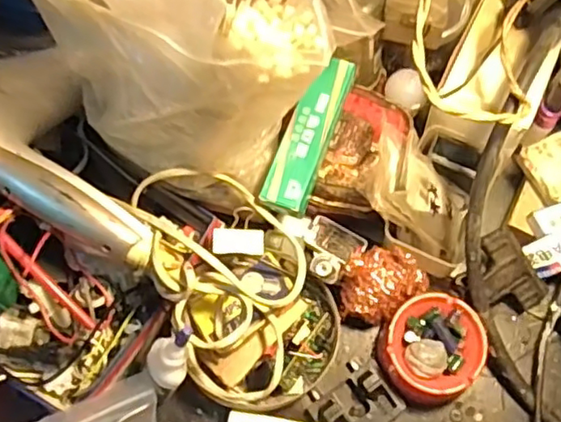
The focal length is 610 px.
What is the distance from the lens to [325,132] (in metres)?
0.51

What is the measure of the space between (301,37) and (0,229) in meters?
0.29

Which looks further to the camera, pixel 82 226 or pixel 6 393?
pixel 6 393

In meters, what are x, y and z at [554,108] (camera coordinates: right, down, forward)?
(0.227, -0.085, 0.486)

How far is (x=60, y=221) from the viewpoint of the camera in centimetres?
45.9

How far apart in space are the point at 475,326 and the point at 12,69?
41.3cm

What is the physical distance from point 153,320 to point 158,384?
52 mm

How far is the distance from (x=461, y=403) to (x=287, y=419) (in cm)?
14.7

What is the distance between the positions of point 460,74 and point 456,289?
19.1cm

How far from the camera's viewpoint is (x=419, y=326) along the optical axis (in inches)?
19.75

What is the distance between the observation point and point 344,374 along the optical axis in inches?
20.59

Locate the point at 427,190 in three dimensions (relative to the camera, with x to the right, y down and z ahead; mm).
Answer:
(123, -17, 502)

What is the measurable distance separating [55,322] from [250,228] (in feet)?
0.57

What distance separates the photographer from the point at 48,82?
496 millimetres

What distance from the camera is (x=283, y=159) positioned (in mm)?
496

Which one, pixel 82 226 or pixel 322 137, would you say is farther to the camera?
pixel 322 137

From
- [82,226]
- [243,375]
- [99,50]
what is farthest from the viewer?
[243,375]

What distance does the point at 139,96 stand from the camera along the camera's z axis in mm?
374

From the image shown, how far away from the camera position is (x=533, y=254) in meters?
0.50

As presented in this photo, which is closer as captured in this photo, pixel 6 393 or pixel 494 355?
pixel 494 355

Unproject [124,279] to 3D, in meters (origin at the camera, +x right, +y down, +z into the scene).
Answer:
(-0.127, 0.056, 0.515)

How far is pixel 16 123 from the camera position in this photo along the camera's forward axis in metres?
0.47

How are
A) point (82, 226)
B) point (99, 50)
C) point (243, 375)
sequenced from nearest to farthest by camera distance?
1. point (99, 50)
2. point (82, 226)
3. point (243, 375)
